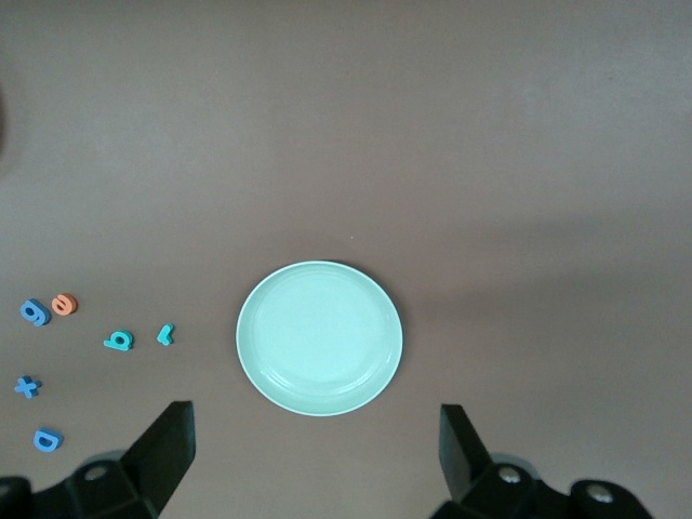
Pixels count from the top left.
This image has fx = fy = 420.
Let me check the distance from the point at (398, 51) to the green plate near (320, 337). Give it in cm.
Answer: About 34.3 cm.
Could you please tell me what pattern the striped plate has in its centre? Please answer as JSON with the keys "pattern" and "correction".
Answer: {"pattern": null, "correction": "The plate is not striped; it is a plain turquoise colour."}
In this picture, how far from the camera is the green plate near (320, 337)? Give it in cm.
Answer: 52.1 cm, roughly.
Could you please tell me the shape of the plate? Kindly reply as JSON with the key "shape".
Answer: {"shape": "round"}
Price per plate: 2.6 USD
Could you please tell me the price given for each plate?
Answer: 2.6 USD
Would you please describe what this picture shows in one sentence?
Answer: A plain turquoise plate lies on a grey surface with several small colourful letter-like pieces to its left and two dark gripper fingers at the bottom edge.
